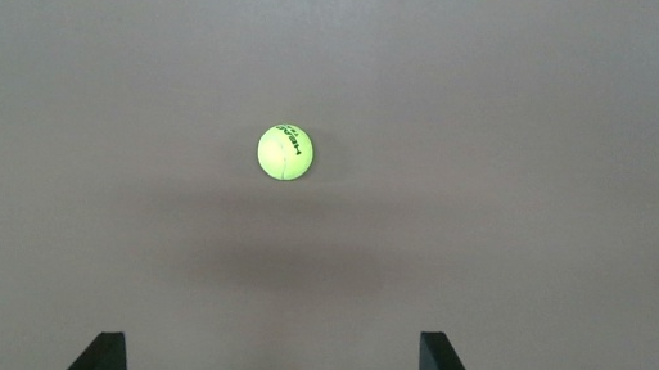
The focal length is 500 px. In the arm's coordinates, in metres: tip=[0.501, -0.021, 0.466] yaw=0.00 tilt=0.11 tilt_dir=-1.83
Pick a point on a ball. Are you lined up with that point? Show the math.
Ball: pixel (285, 147)
Where the gripper would land: (308, 128)
Error right in the image ≈ -0.025 m
Error up in the image ≈ -0.013 m
Image right, in the arm's axes = (cos(yaw), sin(yaw)) = (cos(0.00), sin(0.00)) = (1.000, 0.000)
Image up, in the arm's axes = (-sin(yaw), cos(yaw)) = (0.000, 1.000)
Move = error right * image right + error up * image up = -0.025 * (1.000, 0.000) + (-0.013) * (0.000, 1.000) = (-0.025, -0.013) m
Target = tip + move = (0.501, -0.021) + (-0.025, -0.013) = (0.476, -0.034) m
Length of the move = sqrt((-0.025)^2 + (-0.013)^2) = 0.028 m
Lined up (within 0.02 m)? 0.028 >= 0.02, so no
